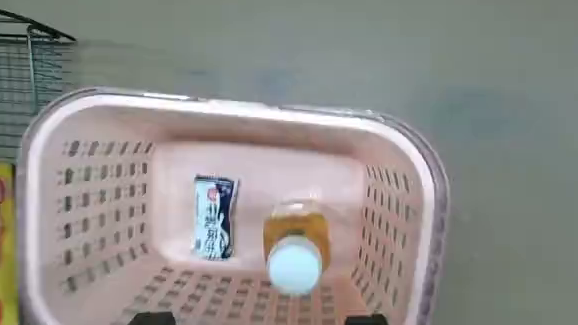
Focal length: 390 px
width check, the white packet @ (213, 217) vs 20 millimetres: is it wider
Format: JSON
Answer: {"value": true}
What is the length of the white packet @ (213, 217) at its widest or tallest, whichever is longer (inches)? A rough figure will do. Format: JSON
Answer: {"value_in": 4}
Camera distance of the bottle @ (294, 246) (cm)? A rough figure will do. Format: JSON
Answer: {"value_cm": 28}
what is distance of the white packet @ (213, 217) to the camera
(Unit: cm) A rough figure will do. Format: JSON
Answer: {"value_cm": 42}
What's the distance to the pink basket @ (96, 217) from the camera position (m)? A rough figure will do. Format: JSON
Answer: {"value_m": 0.34}
